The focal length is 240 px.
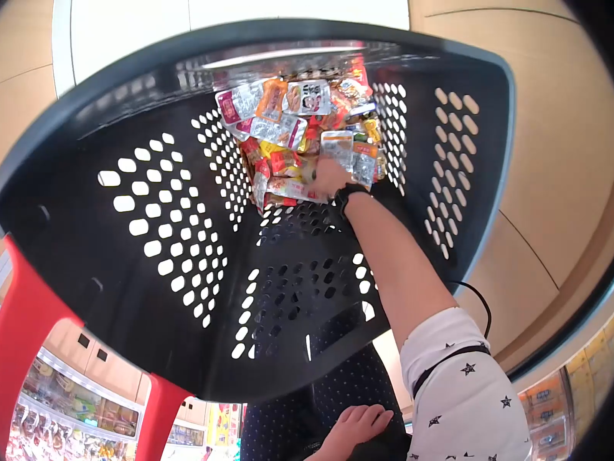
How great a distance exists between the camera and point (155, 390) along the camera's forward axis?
18.8cm

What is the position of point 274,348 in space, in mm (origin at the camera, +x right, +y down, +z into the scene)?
(-47, 182, 332)

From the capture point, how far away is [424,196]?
0.40m

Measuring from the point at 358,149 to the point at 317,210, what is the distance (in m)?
0.18

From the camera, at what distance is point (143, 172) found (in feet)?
0.71

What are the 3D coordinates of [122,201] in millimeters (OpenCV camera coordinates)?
(-186, -31, 185)

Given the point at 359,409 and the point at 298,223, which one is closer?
the point at 359,409

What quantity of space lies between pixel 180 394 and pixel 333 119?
0.58 m

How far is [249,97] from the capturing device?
402 mm

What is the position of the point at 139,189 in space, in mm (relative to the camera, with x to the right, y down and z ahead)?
(-181, -46, 208)

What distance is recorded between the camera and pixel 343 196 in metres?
0.38

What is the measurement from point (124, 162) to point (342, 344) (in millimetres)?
372

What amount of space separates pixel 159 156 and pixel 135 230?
0.10m

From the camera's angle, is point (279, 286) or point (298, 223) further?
point (298, 223)

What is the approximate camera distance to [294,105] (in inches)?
16.91

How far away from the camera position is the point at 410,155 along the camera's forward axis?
1.363ft

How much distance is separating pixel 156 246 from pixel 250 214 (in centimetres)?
34.0

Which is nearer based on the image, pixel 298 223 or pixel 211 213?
pixel 211 213

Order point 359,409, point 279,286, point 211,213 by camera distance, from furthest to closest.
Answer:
point 279,286, point 211,213, point 359,409

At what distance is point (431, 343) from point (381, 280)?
10.9 cm

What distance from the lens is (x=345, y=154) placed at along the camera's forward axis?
53.8 centimetres

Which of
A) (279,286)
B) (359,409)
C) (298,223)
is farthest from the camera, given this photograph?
(298,223)

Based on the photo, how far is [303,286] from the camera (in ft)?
1.33
